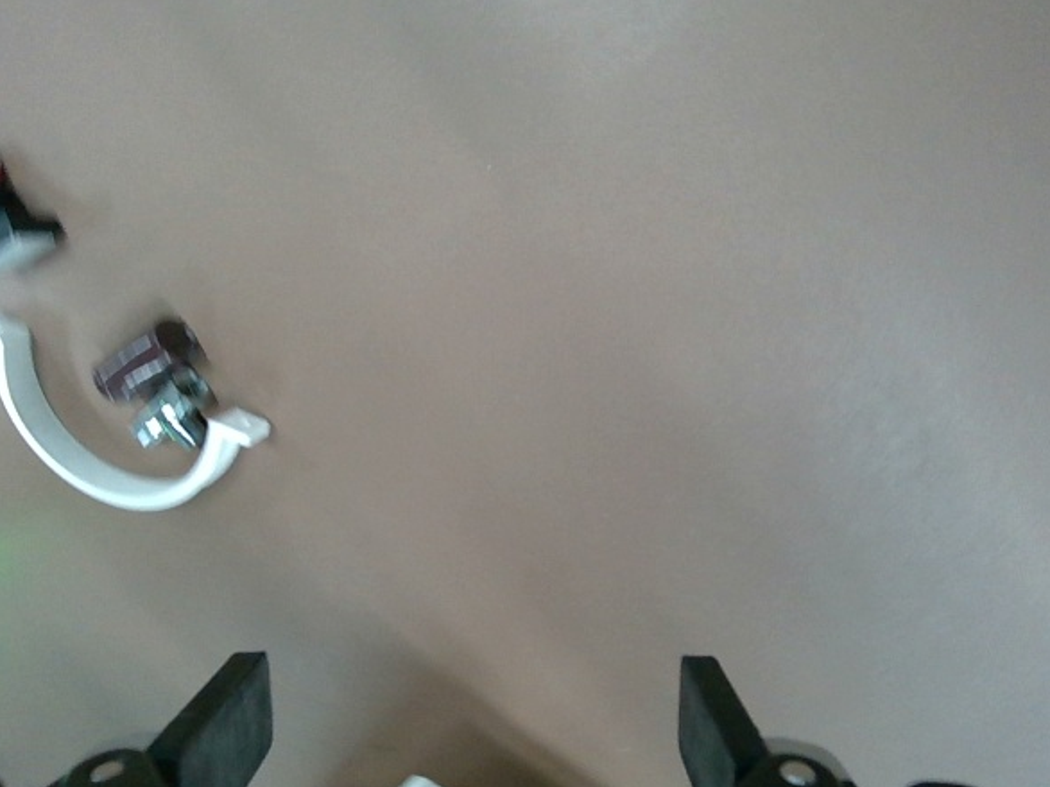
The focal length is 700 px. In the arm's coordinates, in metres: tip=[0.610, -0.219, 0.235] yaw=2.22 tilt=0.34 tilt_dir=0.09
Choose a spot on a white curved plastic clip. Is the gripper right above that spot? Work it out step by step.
White curved plastic clip: at (232, 431)
Going straight down, the gripper lands at: (579, 385)
Gap right in the picture ~ -0.206 m
Gap up in the picture ~ -0.032 m
Picture right, in the arm's axes = (cos(yaw), sin(yaw)) = (cos(2.22), sin(2.22)) = (-0.605, 0.797)
Picture up, in the arm's axes = (-sin(yaw), cos(yaw)) = (-0.797, -0.605)
Move = gap right * picture right + gap up * picture up = -0.206 * (-0.605, 0.797) + (-0.032) * (-0.797, -0.605) = (0.150, -0.145) m
Target = tip + move = (0.610, -0.219) + (0.150, -0.145) = (0.760, -0.364) m
Length of the move = sqrt(0.150**2 + (-0.145)**2) = 0.209 m
Lined up (within 0.02 m)? 0.209 >= 0.02, so no
